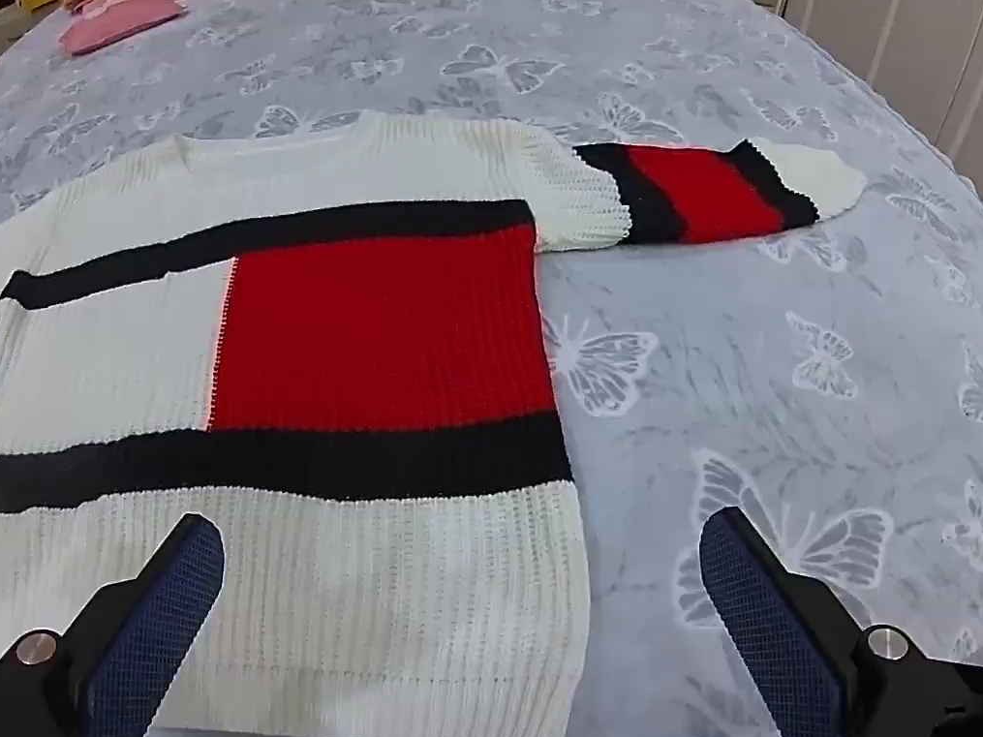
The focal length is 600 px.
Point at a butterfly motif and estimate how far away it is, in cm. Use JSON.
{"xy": [601, 370], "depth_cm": 38.1}
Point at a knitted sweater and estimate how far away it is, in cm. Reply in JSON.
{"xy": [294, 344], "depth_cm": 38.2}
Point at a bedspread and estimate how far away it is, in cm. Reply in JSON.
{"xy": [913, 414], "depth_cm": 35.1}
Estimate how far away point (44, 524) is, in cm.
29.8
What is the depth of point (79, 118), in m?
0.65
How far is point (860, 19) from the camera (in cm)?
133.3
